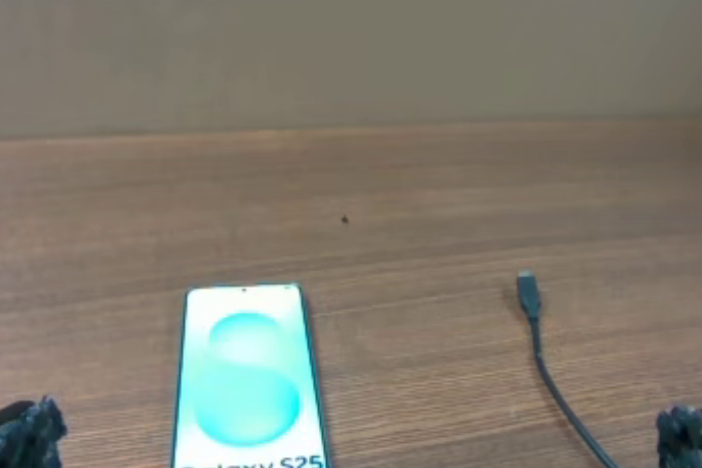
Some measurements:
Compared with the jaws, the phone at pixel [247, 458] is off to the left.
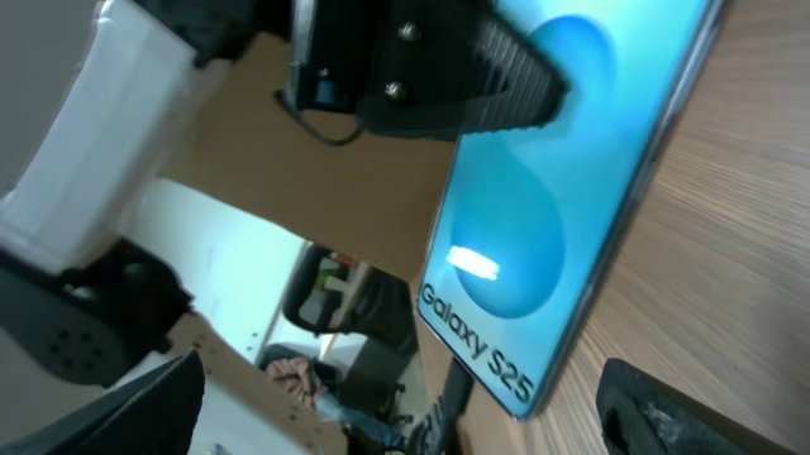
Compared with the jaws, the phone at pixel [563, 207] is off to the right.
